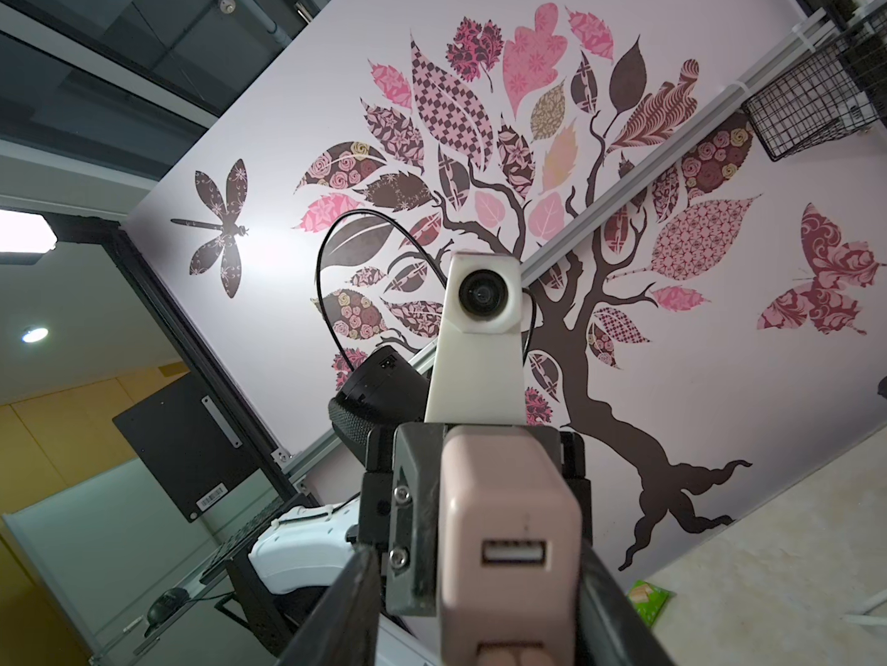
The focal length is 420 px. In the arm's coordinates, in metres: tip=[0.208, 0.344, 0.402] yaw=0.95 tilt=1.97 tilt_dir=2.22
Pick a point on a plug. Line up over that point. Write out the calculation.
Plug: at (507, 526)
Spot straight below the gripper: (474, 568)
Error right in the image ≈ 0.014 m
Error up in the image ≈ -0.018 m, ignoring height (the point only appears above the landing spot because of the viewpoint)
Image right, in the arm's axes = (cos(yaw), sin(yaw)) = (cos(0.95), sin(0.95)) = (0.582, 0.813)
Image up, in the arm's axes = (-sin(yaw), cos(yaw)) = (-0.813, 0.582)
Move = error right · image right + error up · image up = 0.014 · (0.582, 0.813) + (-0.018) · (-0.813, 0.582) = (0.023, 0.001) m
New position = tip + move = (0.208, 0.344) + (0.023, 0.001) = (0.231, 0.345) m
Distance to move = √(0.023² + 0.001²) = 0.023 m
Lined up to begin with (within 0.02 m)? 0.023 ≥ 0.02, so no
